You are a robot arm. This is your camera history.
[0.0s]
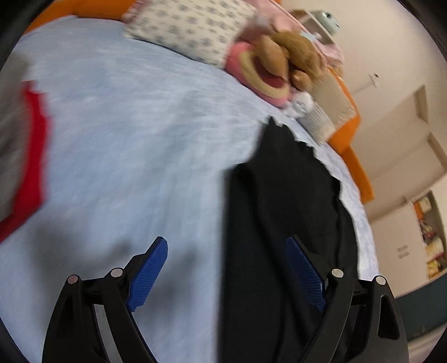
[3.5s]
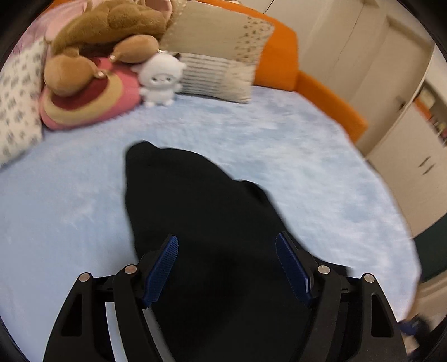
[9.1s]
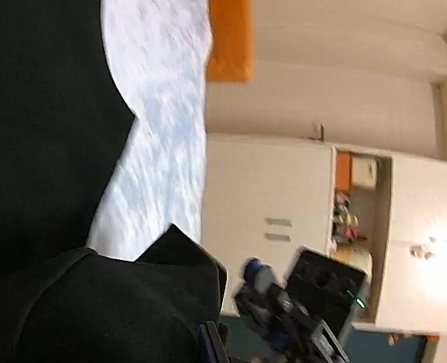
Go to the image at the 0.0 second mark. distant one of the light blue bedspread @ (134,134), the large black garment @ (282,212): the large black garment
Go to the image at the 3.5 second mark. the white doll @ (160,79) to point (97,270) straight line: 45.7 centimeters
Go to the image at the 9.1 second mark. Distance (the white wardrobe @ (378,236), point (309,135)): 85.8 centimeters
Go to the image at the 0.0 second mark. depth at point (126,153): 18.3 centimeters
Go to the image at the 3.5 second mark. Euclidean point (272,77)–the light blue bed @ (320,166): 52.8 centimeters
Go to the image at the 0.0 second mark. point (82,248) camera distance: 11.2 centimeters
